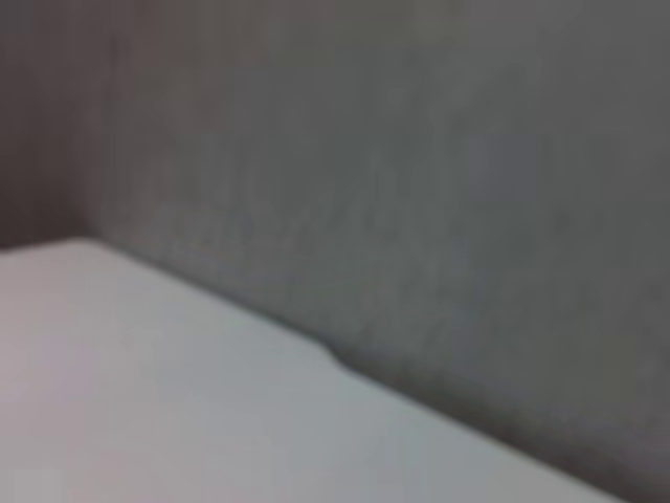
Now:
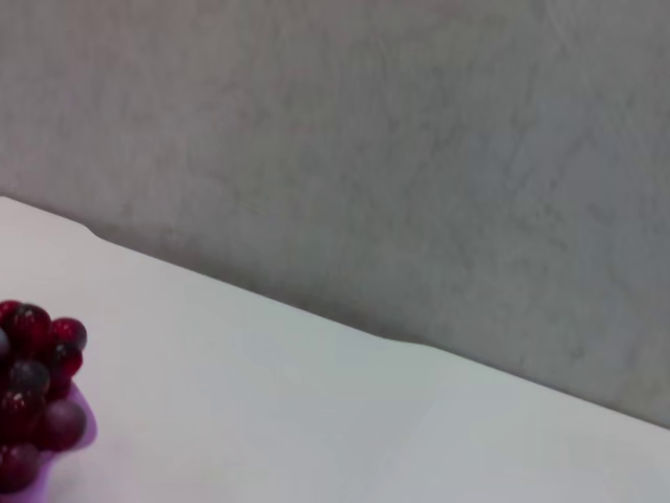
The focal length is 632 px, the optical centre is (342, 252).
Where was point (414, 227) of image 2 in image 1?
out of view
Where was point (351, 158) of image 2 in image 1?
[651, 285]
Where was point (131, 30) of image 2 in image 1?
[386, 135]
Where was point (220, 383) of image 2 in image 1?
out of view
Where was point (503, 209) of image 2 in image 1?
out of view
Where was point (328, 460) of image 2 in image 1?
out of view
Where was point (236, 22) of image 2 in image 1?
[506, 128]
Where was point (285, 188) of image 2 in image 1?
[560, 309]
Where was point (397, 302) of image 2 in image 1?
out of view
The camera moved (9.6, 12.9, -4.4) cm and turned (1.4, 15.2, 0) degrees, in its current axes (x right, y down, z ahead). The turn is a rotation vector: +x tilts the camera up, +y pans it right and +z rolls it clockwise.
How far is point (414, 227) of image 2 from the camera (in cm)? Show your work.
In image 1: out of view, so can't triangulate
Depth by eye ≈ 59.3 cm
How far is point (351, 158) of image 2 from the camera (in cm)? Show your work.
In image 1: (651, 285)
Lens distortion: small
Without the rotation = (651, 285) rotated by (-1.4, -15.2, 0) degrees = (463, 297)
Shift in y = 297 - 158 = 139 px
Pixels from centre = 297 - 252 = 45 px
Depth = (focal length × move down - pixels from centre × move ahead) / shift = (632 × 12.9 - 45 × (-4.4)) / 139 = (8152.8 - (-198)) / 139 = 8350.8 / 139 = 60.1 cm
